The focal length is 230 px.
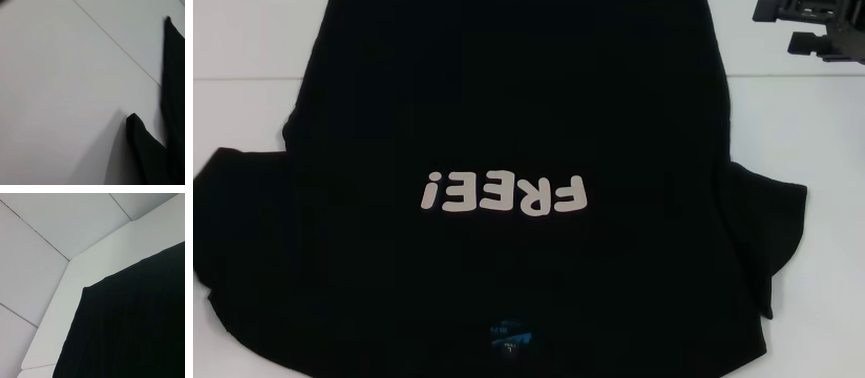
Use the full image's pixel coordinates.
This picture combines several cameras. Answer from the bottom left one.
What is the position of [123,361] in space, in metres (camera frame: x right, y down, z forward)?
(0.065, 0.160, 0.491)

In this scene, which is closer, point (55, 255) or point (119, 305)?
point (119, 305)

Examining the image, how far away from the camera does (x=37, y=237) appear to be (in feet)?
3.474

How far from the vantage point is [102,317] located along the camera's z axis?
0.640 meters

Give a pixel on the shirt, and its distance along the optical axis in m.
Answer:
(142, 324), 0.515 m

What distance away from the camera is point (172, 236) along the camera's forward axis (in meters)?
0.653

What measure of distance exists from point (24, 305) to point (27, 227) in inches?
13.64

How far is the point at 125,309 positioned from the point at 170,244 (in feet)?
0.719

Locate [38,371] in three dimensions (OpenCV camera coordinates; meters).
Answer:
(-0.169, 0.268, 0.735)

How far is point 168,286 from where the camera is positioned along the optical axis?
0.526m

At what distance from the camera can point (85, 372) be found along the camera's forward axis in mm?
561

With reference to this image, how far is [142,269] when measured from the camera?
63.9cm

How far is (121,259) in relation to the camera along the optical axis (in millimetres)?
784

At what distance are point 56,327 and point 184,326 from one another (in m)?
0.500

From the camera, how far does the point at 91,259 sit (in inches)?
37.92

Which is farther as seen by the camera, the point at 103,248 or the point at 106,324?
the point at 103,248

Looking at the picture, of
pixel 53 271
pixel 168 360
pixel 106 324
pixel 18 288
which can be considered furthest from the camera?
pixel 53 271

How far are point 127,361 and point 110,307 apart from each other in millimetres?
185
